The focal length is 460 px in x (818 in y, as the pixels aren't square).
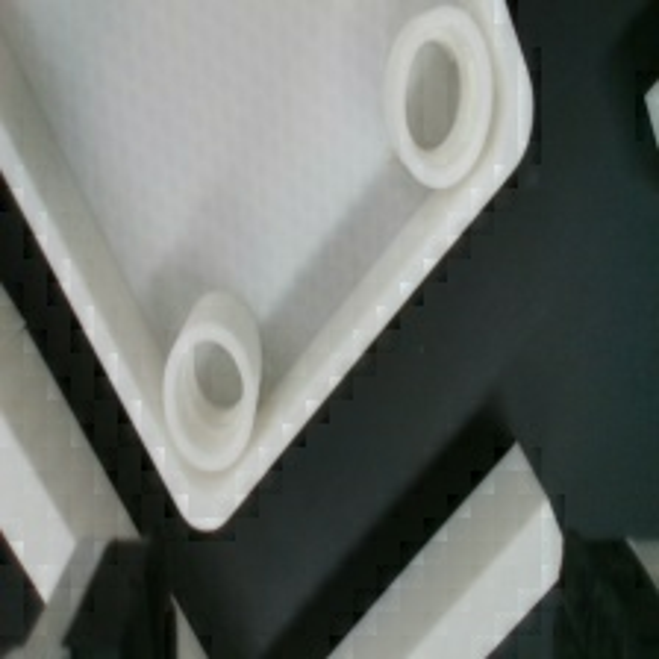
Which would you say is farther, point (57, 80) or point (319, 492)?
point (319, 492)

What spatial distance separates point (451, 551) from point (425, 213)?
8.2 centimetres

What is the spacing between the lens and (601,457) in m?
0.213

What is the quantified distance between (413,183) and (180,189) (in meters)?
0.092

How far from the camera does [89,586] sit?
0.234 ft

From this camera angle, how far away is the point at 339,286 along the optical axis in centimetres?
19.2

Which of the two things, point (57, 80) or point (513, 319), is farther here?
point (513, 319)

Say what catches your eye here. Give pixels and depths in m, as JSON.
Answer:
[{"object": "tabletop", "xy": [413, 351], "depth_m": 0.200}]

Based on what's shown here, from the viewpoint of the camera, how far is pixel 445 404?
0.205m

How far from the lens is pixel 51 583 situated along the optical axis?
17.6 centimetres

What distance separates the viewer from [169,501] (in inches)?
8.09

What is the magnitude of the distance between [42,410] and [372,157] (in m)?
0.136

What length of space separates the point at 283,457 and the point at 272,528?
2.0cm

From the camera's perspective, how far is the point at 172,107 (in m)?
0.177

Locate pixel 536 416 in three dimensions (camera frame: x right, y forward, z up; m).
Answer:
(0.091, 0.208, -0.023)

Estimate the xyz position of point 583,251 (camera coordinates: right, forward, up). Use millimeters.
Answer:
(106, 197, 17)

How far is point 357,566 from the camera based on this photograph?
216 millimetres
